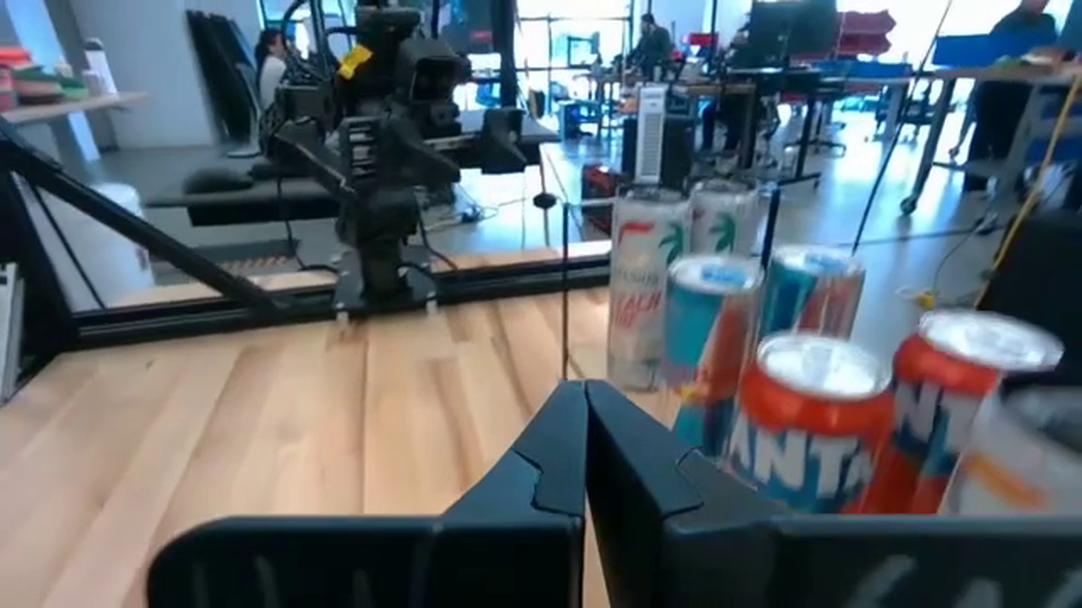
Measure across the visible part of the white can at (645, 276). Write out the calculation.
Real size ≈ 15.7 cm
Endpoints: (635, 389), (654, 189)
Size in the image = √((654 - 635)² + (389 - 189)²) = 201 px
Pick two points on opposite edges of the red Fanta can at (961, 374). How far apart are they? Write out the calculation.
Real size ≈ 10.0 cm
Endpoints: (884, 470), (1007, 318)
Size in the image = √((1007 - 884)² + (470 - 318)²) = 196 px
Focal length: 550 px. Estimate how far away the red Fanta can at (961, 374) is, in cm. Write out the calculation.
Depth = focal length × real size / size in the image = 550 × 10.0 / 196 = 28.1 cm
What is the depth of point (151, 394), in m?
0.53
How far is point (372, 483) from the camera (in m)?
0.42
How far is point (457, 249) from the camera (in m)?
3.38
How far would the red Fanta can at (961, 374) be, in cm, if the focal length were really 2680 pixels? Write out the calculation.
Depth = focal length × real size / size in the image = 2680 × 10.0 / 196 = 136.7 cm
